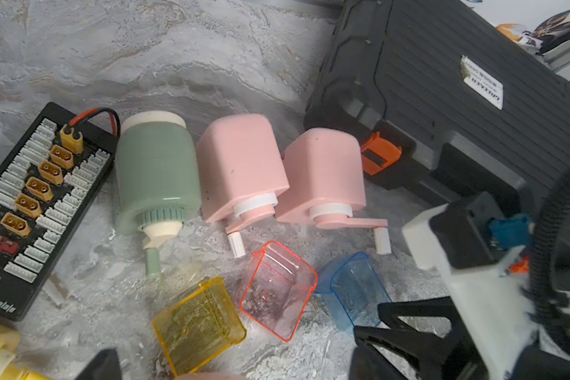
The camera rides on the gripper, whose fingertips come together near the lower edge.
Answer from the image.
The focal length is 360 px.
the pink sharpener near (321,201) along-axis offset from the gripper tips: 18.2 centimetres
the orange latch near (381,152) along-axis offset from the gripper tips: 25.9 centimetres
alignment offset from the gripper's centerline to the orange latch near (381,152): right: 14.2 centimetres; down: 5.9 centimetres
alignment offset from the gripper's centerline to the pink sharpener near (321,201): right: 6.7 centimetres; down: 6.4 centimetres
